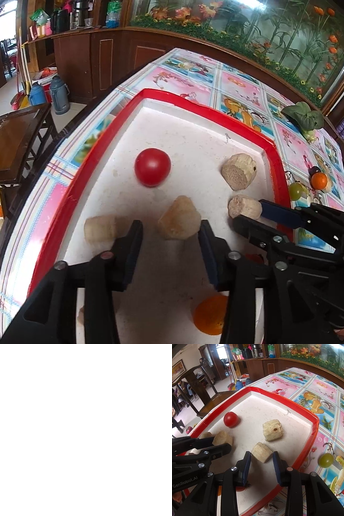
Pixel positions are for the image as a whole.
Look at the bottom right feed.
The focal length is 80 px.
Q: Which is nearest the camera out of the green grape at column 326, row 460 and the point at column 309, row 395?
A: The green grape at column 326, row 460
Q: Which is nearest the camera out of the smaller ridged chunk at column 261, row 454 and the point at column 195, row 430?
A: The smaller ridged chunk at column 261, row 454
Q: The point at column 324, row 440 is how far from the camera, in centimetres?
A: Approx. 12.1 centimetres
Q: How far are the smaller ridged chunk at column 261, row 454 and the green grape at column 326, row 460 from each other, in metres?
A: Approx. 0.104 metres
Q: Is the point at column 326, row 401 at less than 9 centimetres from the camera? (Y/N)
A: N
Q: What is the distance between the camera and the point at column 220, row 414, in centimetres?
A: Approx. 18.7 centimetres
